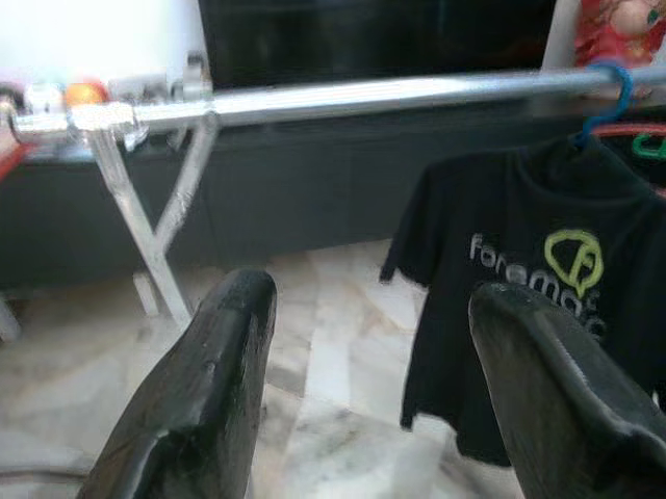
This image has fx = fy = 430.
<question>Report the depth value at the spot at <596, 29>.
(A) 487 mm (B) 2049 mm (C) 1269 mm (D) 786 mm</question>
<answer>(C)</answer>
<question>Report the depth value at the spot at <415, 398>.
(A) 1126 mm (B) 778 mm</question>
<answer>(B)</answer>
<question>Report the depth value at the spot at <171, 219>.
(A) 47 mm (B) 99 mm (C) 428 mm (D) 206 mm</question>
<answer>(C)</answer>
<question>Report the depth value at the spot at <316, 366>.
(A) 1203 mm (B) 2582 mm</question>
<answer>(A)</answer>
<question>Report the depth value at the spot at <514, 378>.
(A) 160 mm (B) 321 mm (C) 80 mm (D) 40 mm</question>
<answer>(C)</answer>
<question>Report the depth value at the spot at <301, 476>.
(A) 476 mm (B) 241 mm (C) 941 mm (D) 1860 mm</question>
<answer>(C)</answer>
